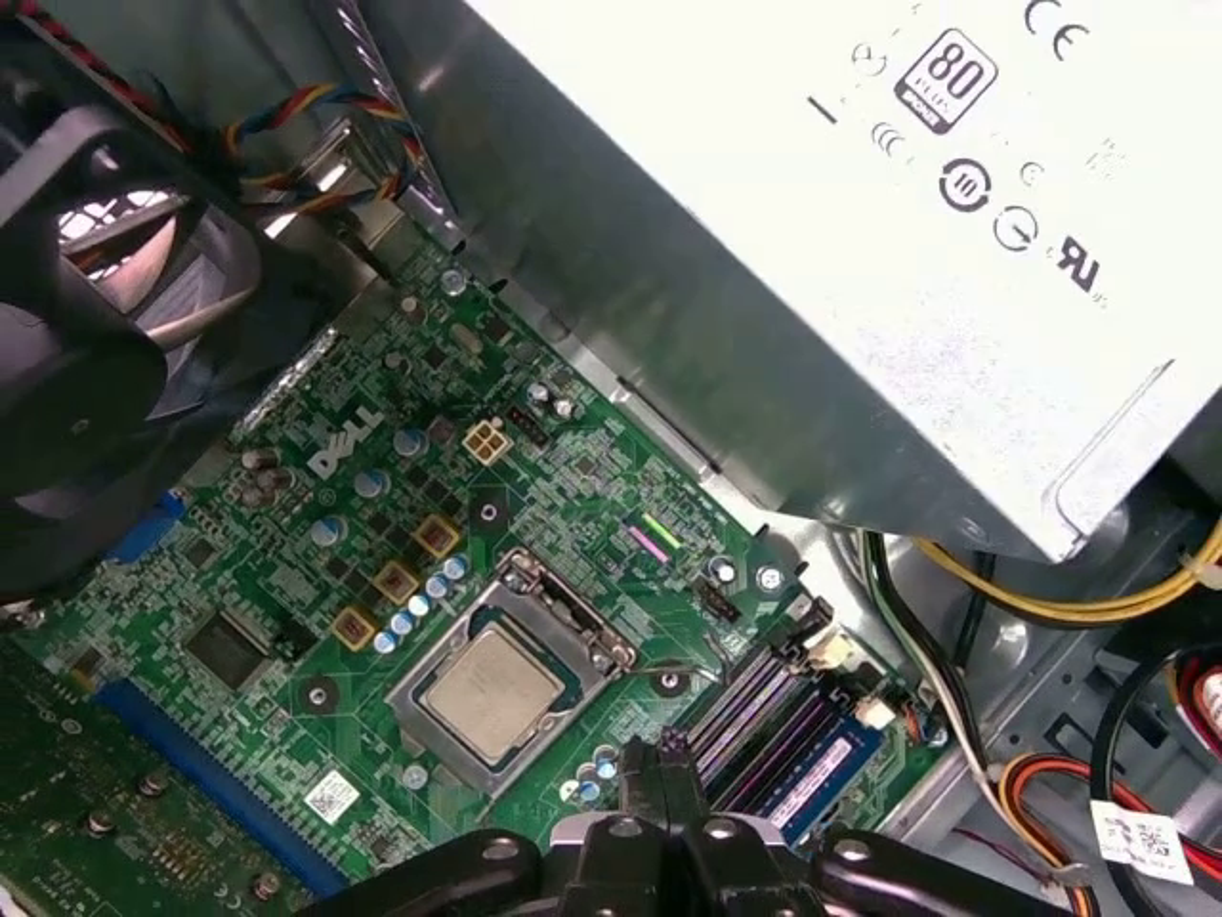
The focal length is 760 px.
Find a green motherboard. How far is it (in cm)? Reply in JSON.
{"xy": [434, 516], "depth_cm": 22.2}
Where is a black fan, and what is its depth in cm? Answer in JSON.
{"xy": [134, 363], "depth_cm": 13.1}
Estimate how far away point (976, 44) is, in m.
0.094
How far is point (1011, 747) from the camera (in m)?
0.243
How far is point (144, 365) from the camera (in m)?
0.134
